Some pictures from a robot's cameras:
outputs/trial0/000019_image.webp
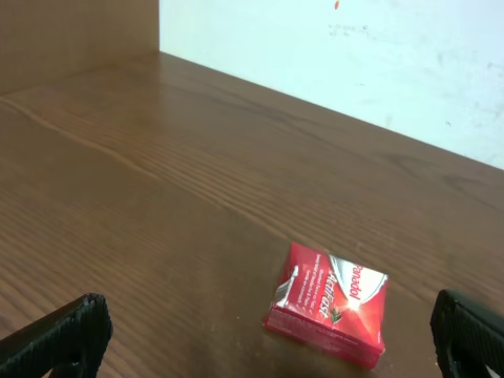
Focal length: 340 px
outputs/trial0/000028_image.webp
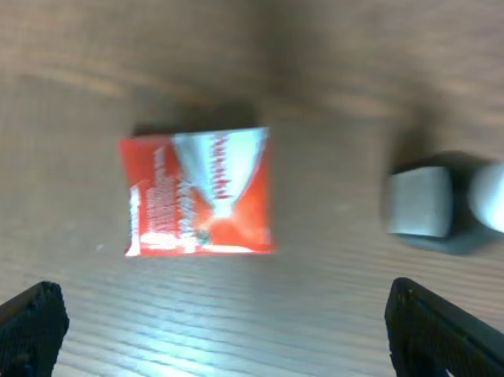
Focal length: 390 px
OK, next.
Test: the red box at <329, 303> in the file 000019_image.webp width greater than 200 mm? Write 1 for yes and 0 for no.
0
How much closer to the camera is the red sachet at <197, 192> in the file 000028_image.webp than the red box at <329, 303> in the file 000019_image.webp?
35 mm
